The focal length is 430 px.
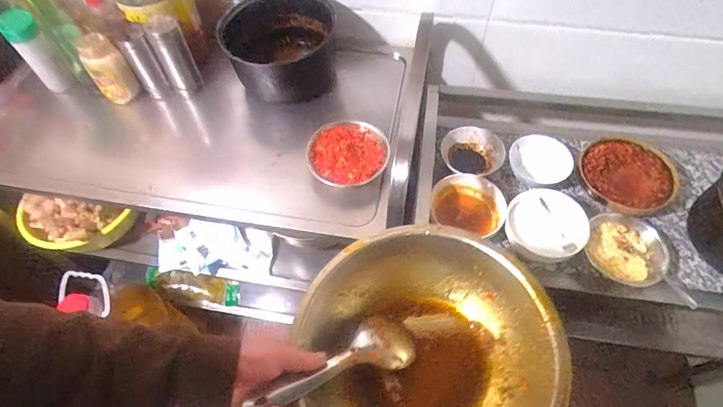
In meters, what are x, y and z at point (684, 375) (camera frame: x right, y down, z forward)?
(0.800, 0.426, 1.055)

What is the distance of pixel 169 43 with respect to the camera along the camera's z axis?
787 mm

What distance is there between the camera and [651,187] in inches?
32.74

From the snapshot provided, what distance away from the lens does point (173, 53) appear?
809 millimetres

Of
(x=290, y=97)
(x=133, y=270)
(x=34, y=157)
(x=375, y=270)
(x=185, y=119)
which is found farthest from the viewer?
(x=133, y=270)

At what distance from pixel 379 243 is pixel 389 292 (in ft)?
0.238

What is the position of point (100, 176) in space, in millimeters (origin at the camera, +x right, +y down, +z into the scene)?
(-650, -68, 1058)

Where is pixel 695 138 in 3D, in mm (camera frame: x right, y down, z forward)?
(738, -143, 939)

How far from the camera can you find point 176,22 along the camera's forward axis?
31.08 inches

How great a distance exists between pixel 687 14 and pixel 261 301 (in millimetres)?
1246

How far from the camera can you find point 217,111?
2.977 feet

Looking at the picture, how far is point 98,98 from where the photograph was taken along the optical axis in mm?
915

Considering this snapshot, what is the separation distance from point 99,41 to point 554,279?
99.8 centimetres

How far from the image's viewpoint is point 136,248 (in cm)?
100.1

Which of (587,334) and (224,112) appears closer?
(224,112)

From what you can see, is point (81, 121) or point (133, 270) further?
point (133, 270)

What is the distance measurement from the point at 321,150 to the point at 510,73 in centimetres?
53.3

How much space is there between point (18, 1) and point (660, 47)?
131.0cm

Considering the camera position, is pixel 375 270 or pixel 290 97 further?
pixel 290 97

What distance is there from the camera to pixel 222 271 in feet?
3.298

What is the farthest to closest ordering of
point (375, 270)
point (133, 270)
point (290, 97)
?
point (133, 270) → point (290, 97) → point (375, 270)

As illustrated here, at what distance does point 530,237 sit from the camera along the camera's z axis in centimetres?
79.2

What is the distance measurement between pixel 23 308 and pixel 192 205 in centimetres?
36.9
